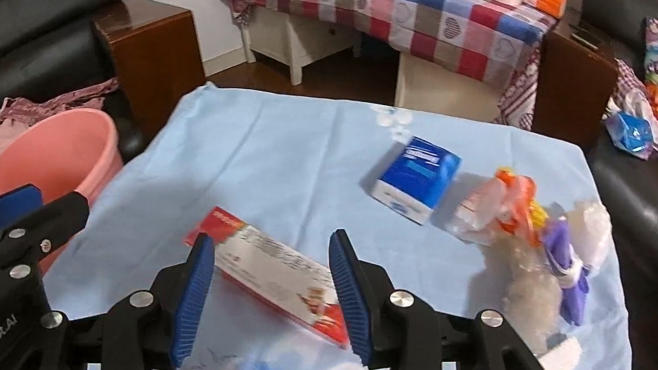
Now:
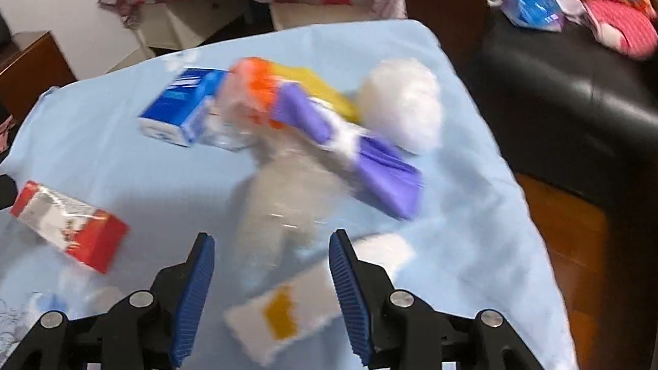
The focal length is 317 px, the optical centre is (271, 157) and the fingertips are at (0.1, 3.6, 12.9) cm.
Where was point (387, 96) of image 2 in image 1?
[592, 235]
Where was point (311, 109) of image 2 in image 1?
[567, 242]
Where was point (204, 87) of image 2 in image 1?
[446, 170]
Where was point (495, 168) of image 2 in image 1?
[620, 295]
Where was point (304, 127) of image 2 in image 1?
[556, 252]
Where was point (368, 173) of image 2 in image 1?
[575, 293]
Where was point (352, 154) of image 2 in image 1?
[576, 280]
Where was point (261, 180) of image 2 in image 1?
[531, 291]
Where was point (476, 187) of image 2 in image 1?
[611, 308]
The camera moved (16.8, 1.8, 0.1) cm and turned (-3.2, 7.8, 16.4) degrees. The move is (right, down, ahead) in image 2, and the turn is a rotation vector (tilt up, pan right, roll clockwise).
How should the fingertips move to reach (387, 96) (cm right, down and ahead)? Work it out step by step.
Match in image 1: (592, 235)
Lens distortion: too large to triangulate
Depth by eye ≈ 17.7 cm
Right of the camera ≈ 6.9 cm
Down from the camera ≈ -3.6 cm
From the fingertips = (right, down, depth) - fingertips = (6.9, -3.6, 17.7) - (0.1, 3.6, 12.9) = (6.8, -7.2, 4.8) cm
Would the fingertips close on that exact spot? no
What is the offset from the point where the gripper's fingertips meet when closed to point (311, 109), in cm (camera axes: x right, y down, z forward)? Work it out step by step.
Match in image 1: (567, 242)
Lens distortion: too large to triangulate
Depth by eye ≈ 16.4 cm
Right of the camera = (x - centre x) × depth / focal length = (311 - 271) × 16.4 / 317 = 2.1 cm
Down from the camera = (y - centre y) × depth / focal length = (109 - 157) × 16.4 / 317 = -2.5 cm
From the fingertips = (right, down, depth) - fingertips = (2.1, -2.5, 16.4) - (0.1, 3.6, 12.9) = (2.0, -6.1, 3.5) cm
Would the fingertips close on that exact spot? no
